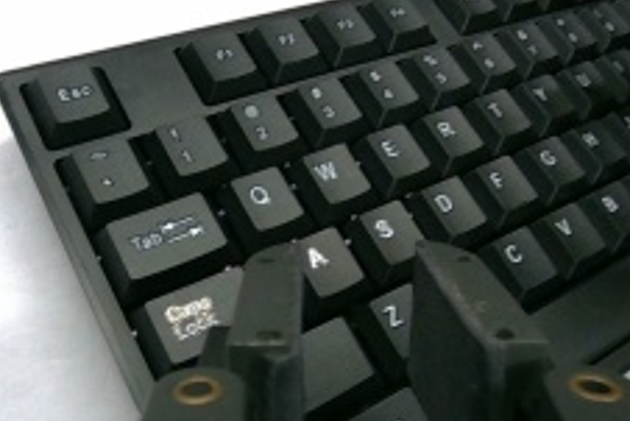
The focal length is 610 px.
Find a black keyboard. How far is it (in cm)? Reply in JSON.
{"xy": [536, 110], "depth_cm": 17.4}
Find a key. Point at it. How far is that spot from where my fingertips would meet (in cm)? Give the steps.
Where the fingertips would meet: at (361, 291), depth ≈ 11.4 cm
Key: at (163, 246), depth ≈ 12.5 cm
Forward = object depth - fingertip depth = 12.5 - 11.4 = 1.1 cm
Right of the fingertips ≈ -4.0 cm
Down from the fingertips ≈ -0.8 cm
Total distance = √(forward² + right² + down²) = √(1.1² + (-4.0)² + (-0.8)²) = 4.2 cm
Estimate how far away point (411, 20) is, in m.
0.17
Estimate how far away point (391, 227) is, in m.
0.14
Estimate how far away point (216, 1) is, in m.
0.19
